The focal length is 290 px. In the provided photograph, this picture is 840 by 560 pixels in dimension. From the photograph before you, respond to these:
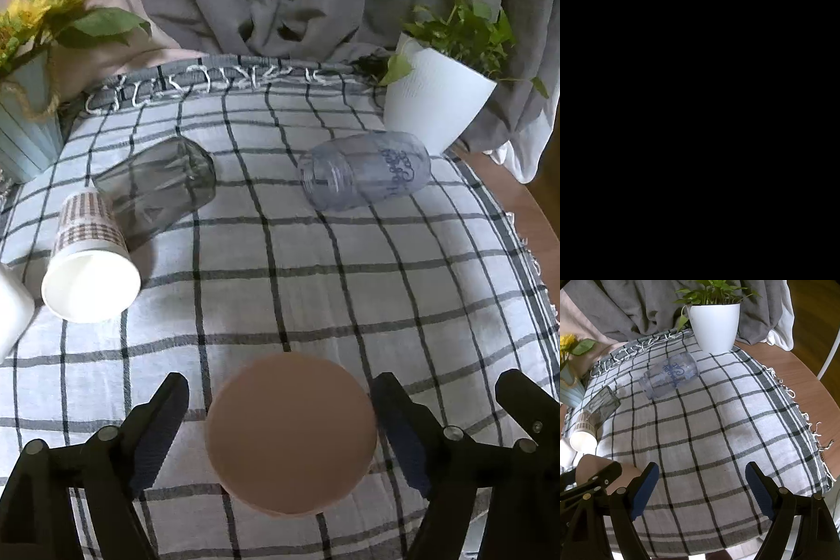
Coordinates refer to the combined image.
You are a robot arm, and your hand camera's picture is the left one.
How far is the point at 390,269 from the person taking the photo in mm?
236

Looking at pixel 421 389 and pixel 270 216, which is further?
pixel 270 216

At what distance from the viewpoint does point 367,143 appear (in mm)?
218

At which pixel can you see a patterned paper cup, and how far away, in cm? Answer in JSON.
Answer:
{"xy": [91, 260], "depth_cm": 14.8}

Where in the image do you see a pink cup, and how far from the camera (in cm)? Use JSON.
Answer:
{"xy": [291, 434], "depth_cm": 7.8}

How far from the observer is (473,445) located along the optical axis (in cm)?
5.8

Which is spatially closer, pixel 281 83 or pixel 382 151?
pixel 382 151

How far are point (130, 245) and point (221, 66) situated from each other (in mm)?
324

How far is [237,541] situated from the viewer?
12.7 centimetres

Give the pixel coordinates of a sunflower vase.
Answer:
(15, 130)

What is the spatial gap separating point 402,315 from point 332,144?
0.154m

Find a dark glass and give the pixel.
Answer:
(156, 188)

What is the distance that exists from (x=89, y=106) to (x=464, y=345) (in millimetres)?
572

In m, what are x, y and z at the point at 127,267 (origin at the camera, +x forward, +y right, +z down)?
(0.167, -0.099, -0.010)

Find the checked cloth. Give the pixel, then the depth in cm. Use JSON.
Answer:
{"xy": [330, 288], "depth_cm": 22.2}

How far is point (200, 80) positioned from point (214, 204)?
0.844 feet

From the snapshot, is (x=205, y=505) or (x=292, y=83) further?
(x=292, y=83)

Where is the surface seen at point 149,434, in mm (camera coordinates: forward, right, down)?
(72, -40, 47)

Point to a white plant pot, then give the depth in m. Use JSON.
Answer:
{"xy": [434, 103], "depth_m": 0.262}

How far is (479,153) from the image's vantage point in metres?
0.389

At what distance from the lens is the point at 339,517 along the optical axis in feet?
0.462

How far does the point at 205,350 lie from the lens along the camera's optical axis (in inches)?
7.47

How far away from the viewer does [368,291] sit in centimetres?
22.5
